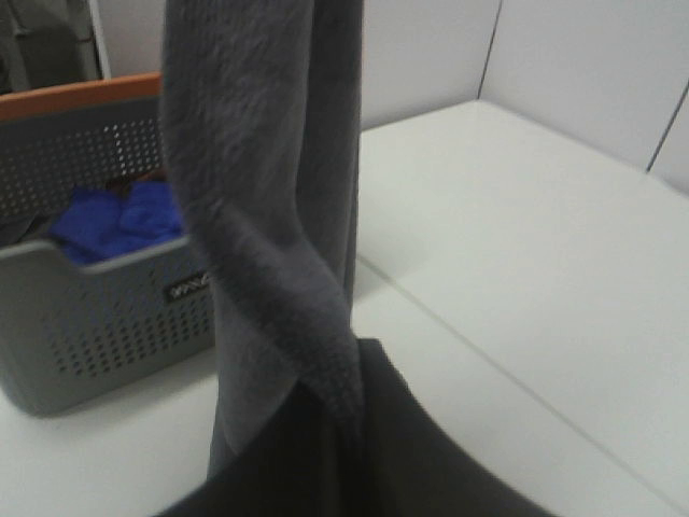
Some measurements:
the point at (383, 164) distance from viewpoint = 72.1 cm
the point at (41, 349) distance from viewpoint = 38.6 cm
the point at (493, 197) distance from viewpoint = 69.0 cm
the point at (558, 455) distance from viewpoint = 45.3 cm
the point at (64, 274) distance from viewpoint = 36.1 cm
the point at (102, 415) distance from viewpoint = 42.5 cm
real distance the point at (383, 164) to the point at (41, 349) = 46.5 cm
